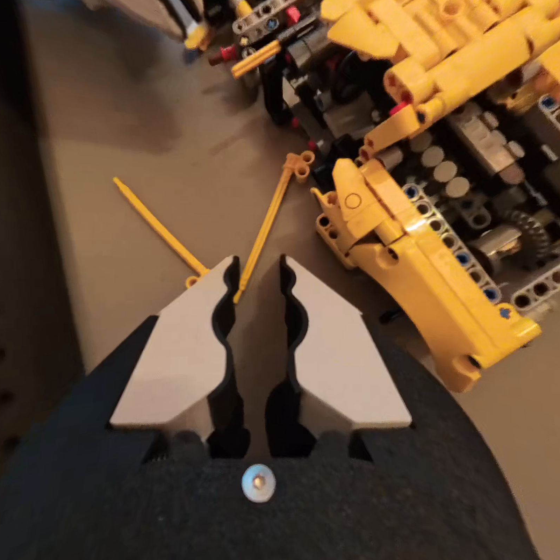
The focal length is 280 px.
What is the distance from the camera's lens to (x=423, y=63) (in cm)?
9.7

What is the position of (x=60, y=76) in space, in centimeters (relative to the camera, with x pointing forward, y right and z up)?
(17.3, -13.9, 12.7)

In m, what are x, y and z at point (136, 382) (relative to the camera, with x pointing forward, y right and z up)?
(0.069, -0.037, -0.026)

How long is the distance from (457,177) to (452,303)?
0.056 metres

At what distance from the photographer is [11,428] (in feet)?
0.403

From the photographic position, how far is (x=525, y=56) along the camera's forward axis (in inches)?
3.87

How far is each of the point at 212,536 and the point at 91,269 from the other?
156 millimetres

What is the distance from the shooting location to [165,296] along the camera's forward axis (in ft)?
0.501

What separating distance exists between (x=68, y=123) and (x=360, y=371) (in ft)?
0.704

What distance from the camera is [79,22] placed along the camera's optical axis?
0.178m

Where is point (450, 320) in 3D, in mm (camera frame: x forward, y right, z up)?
(105, 61, -15)

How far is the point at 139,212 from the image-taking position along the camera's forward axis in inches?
6.15

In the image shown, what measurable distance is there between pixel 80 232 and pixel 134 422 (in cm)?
14.2

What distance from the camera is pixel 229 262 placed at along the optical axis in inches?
4.83

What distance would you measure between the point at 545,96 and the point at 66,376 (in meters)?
0.246

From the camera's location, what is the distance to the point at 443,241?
0.381ft

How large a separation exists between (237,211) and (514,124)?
0.133 metres

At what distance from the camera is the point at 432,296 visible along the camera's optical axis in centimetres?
10.6
